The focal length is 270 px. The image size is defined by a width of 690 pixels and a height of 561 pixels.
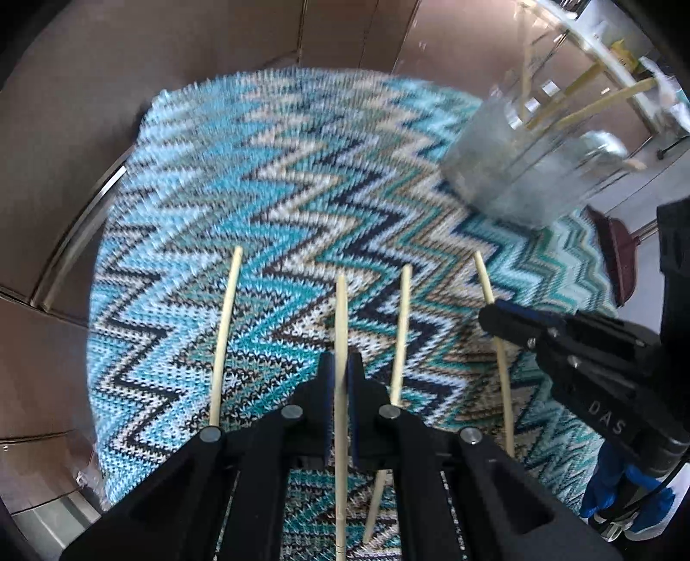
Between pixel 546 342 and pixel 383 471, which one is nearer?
pixel 546 342

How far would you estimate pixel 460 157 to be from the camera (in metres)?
0.18

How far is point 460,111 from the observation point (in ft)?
0.82

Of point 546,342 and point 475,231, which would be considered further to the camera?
point 475,231

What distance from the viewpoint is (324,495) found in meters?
0.12

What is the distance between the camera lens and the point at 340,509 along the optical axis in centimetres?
11.5

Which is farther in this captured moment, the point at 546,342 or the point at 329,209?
the point at 329,209

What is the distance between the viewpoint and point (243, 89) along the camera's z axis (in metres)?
0.20

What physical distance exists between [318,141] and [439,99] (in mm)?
186

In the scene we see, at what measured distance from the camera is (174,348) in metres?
0.13

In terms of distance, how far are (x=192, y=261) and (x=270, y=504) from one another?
0.493 feet

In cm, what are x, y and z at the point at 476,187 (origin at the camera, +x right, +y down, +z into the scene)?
(10.9, -8.3, 18.2)

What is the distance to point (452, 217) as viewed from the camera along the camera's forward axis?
0.642 ft

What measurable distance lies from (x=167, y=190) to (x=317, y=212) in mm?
121

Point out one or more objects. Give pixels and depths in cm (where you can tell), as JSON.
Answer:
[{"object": "brown table", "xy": [65, 130]}, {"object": "blue zigzag knitted mat", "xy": [268, 181], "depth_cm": 17.6}]

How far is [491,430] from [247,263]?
0.21m

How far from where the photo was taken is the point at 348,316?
0.482 ft

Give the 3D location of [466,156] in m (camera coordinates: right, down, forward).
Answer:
(0.098, -0.105, 0.172)
